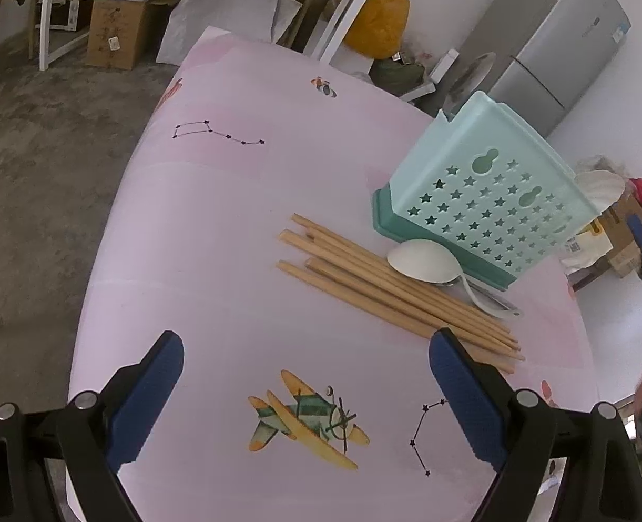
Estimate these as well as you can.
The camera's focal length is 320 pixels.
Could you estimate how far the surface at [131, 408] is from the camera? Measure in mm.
68
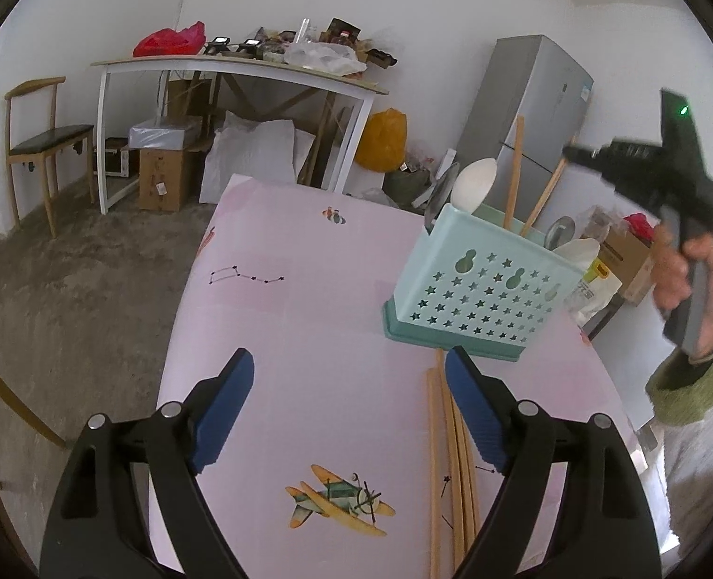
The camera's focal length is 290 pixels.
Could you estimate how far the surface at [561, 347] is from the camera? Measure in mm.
373
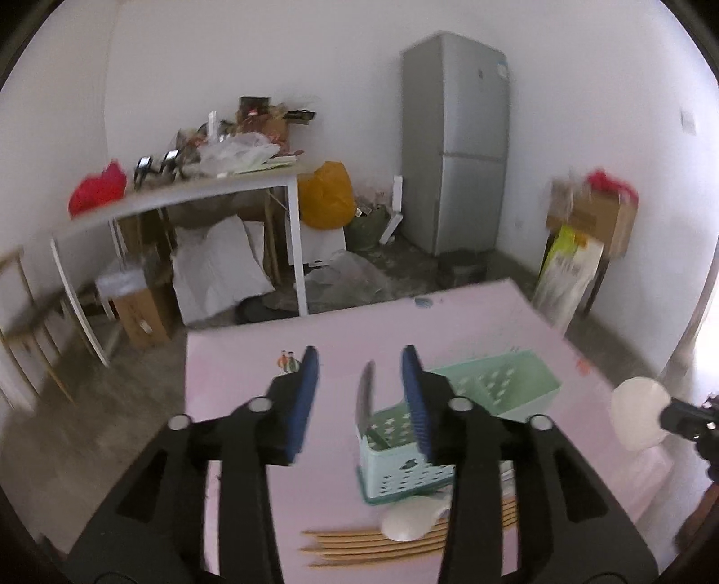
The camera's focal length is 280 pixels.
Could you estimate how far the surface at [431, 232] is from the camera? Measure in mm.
1884
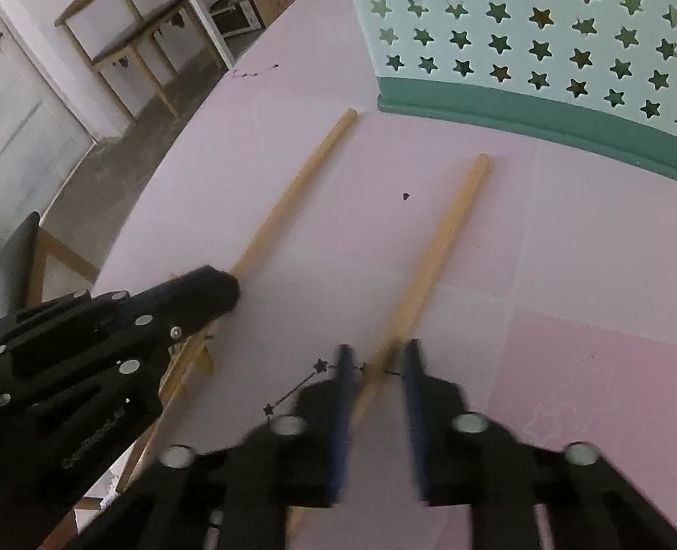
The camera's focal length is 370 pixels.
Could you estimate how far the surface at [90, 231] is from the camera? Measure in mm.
1144
